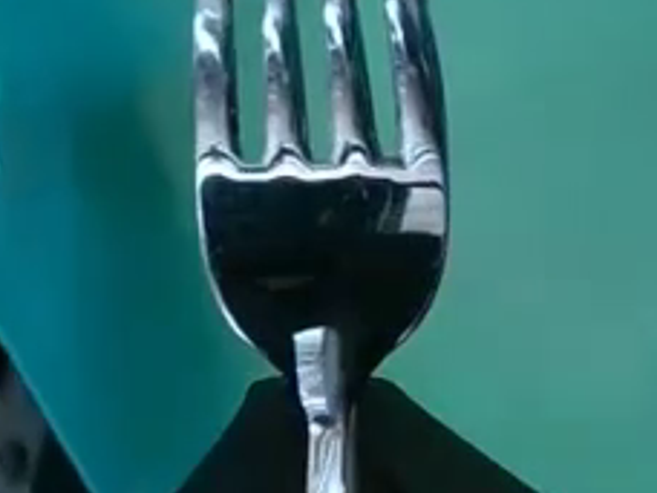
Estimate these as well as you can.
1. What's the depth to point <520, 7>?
around 18.3cm
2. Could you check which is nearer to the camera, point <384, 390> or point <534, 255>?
point <384, 390>
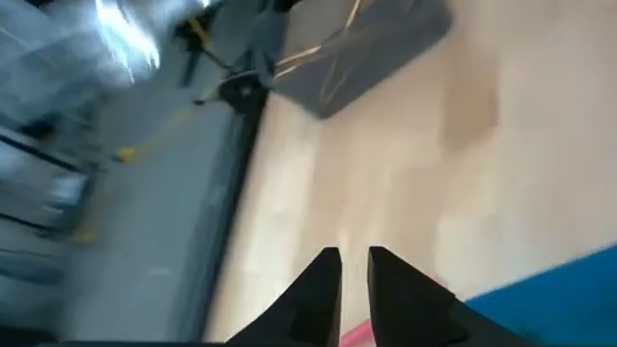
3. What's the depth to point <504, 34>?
around 34.7cm
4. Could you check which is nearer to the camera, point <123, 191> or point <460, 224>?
point <460, 224>
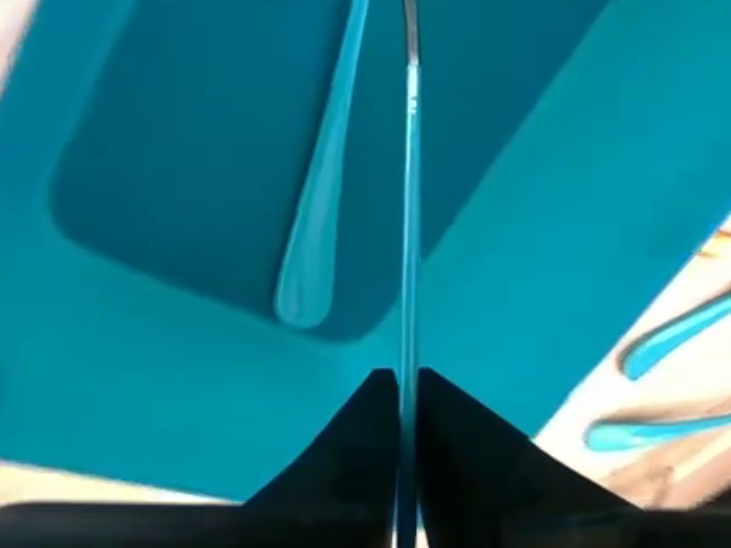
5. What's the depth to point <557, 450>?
around 26.3cm
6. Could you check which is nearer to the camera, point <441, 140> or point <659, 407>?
point <441, 140>
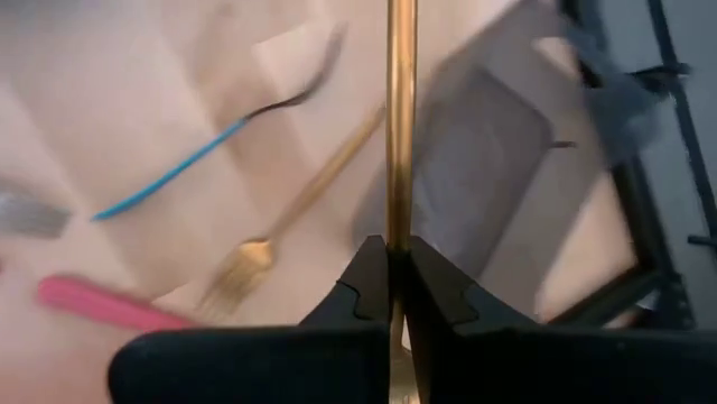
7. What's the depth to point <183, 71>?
around 23.5cm
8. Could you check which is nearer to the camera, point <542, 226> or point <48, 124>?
point <48, 124>
